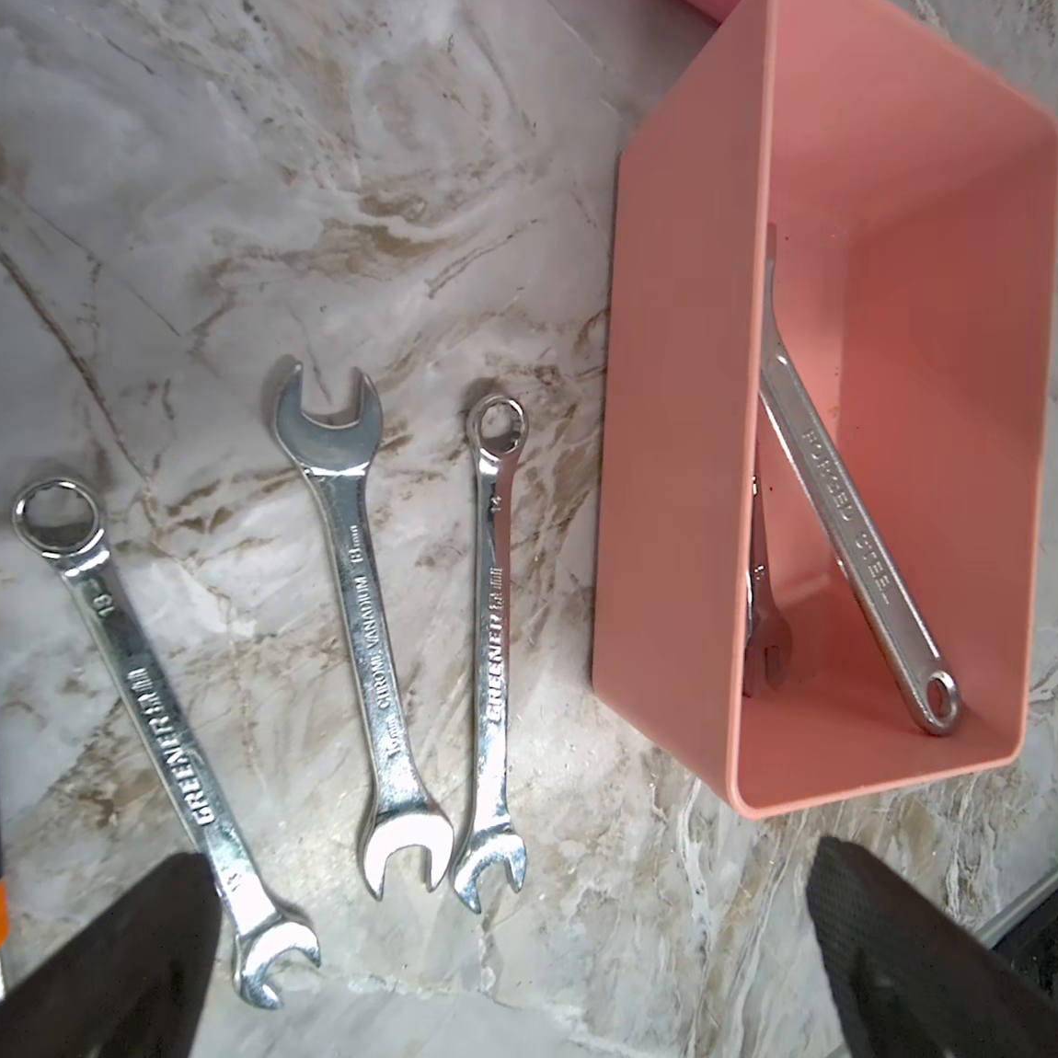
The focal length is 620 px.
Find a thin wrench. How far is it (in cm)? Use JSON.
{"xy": [491, 841], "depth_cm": 23.1}
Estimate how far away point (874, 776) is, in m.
0.209
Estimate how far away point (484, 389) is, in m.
0.227
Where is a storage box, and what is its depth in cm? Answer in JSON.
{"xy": [834, 128], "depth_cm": 23.1}
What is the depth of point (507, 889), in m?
0.237
